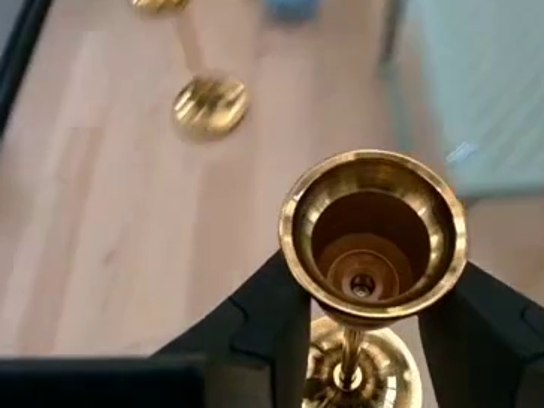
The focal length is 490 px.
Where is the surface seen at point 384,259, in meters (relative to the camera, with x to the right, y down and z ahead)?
(0.024, 0.011, 0.100)

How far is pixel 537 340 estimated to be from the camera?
0.061 m

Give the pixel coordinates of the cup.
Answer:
(351, 350)

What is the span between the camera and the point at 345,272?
0.101m

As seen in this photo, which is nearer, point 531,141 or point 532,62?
point 531,141

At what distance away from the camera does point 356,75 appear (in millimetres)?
453

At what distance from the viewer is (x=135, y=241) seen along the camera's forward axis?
0.404 m

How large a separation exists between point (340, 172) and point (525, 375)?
4.7 cm

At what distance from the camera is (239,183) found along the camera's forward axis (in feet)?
1.366

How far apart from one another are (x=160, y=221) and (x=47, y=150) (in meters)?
0.133

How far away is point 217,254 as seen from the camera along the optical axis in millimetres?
391

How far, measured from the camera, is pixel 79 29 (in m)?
0.516

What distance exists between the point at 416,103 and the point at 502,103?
6.75 inches

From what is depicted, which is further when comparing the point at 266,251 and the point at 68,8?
the point at 68,8

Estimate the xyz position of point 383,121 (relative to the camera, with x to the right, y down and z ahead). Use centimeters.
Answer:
(10.1, -7.4, 42.8)

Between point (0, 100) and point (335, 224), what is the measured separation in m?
0.477

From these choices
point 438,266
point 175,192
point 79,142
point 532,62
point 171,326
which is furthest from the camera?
point 79,142

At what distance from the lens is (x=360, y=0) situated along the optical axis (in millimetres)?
494
